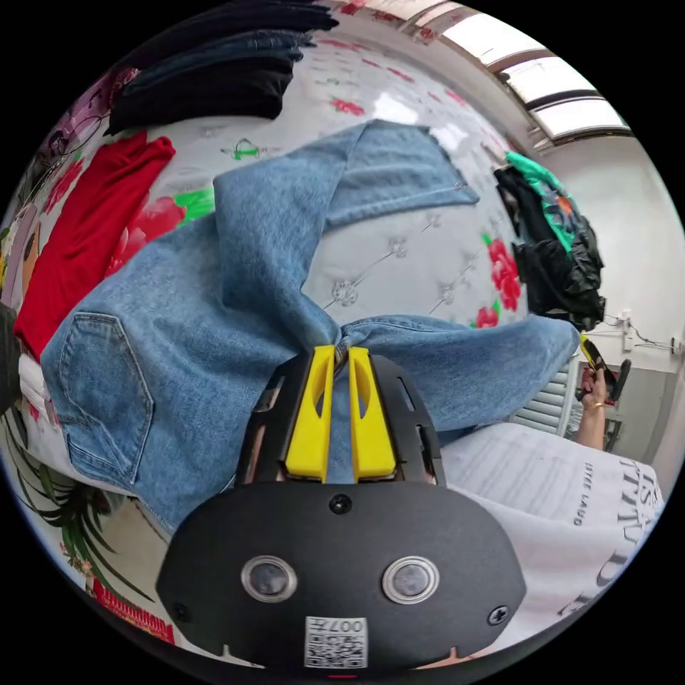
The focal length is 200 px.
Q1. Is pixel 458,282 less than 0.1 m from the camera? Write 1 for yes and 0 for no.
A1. 0

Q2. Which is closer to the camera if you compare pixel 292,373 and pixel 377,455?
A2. That's pixel 377,455.

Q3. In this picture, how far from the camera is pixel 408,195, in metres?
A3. I'd say 0.289 m.

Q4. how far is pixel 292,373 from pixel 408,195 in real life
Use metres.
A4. Just about 0.373 m.

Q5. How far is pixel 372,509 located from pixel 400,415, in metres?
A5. My estimate is 0.041 m.

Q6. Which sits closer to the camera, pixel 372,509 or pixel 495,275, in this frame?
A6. pixel 372,509

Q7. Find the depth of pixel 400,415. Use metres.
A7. About 0.078 m.

